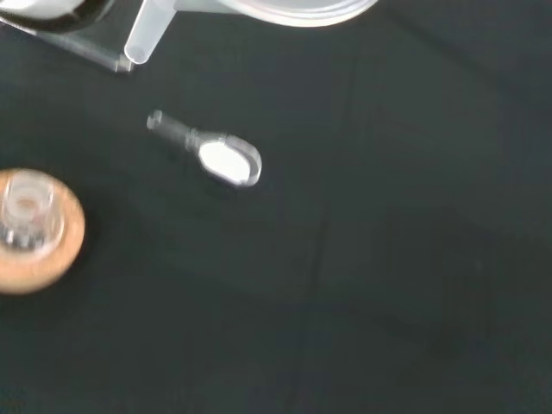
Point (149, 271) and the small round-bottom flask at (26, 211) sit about 4 inches from each other.
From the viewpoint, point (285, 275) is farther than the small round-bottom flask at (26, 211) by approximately 6 inches.
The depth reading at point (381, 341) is 20 inches.
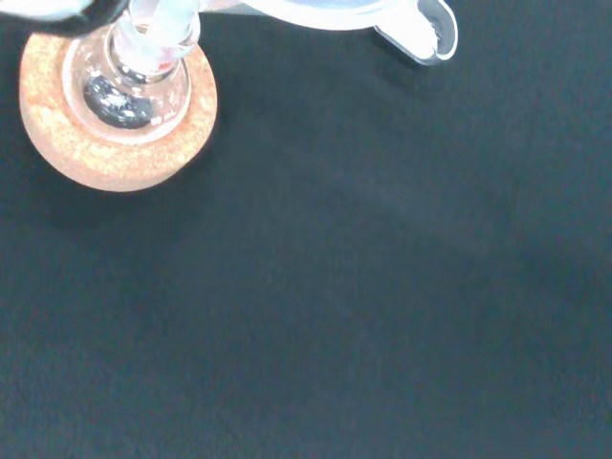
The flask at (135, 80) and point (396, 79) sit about 7 inches from each other.
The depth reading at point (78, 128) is 9 inches.
